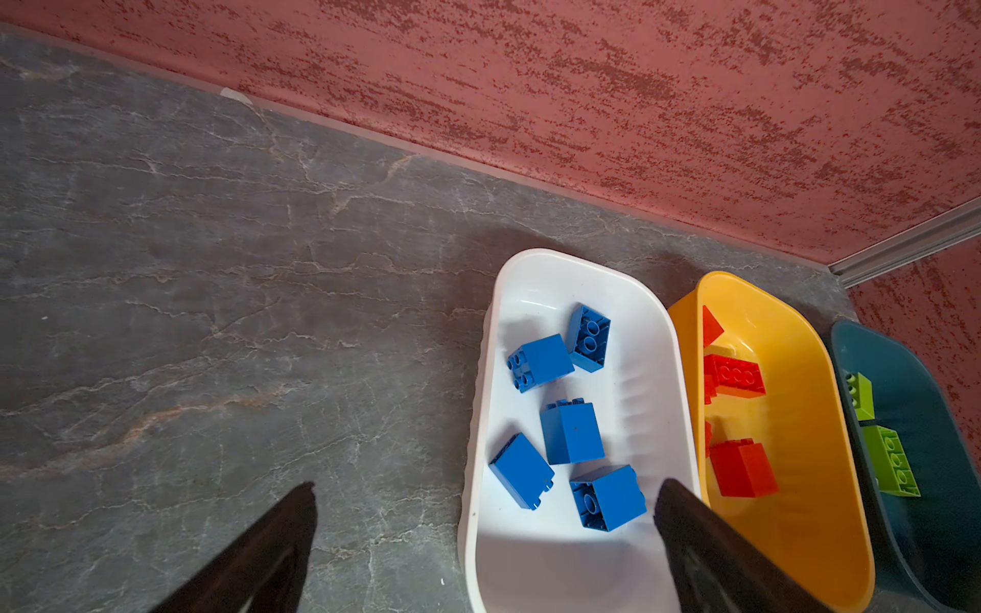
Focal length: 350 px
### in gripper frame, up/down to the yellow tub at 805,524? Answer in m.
0.211 metres down relative to the gripper axis.

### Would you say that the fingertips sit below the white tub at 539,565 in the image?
No.

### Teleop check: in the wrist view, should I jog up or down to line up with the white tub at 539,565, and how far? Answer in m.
0.180 metres down relative to the gripper axis.

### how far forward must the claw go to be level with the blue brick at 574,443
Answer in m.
About 0.124 metres along the axis.

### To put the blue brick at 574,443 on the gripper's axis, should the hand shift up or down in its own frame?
It's down in the gripper's frame.

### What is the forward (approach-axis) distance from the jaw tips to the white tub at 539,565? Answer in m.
About 0.081 metres, forward only.

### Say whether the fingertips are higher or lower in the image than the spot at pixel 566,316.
The fingertips are lower in the image.

